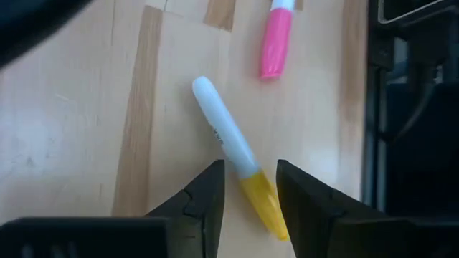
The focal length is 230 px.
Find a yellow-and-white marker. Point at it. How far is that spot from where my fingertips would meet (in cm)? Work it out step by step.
Where the fingertips would meet: at (252, 172), depth: about 11.0 cm
Yellow-and-white marker: at (257, 186), depth: about 10.7 cm
Ahead = object depth - fingertip depth = 10.7 - 11.0 = -0.3 cm
Right of the fingertips: about 0.2 cm
Down from the fingertips: about 0.6 cm
Distance = sqrt(ahead^2 + right^2 + down^2) = sqrt((-0.3)^2 + 0.2^2 + 0.6^2) = 0.7 cm
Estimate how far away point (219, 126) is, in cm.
10.5
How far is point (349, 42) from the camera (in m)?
0.149
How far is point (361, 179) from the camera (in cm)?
14.6
